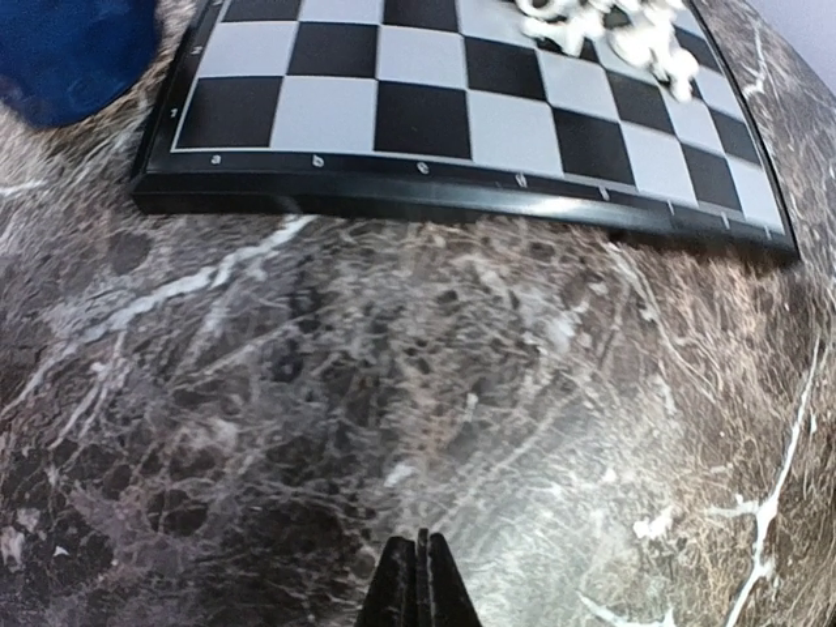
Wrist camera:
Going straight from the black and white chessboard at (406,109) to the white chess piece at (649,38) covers 13 centimeters.
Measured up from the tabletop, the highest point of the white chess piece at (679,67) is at 3 centimeters.
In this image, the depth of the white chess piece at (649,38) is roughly 16 centimeters.
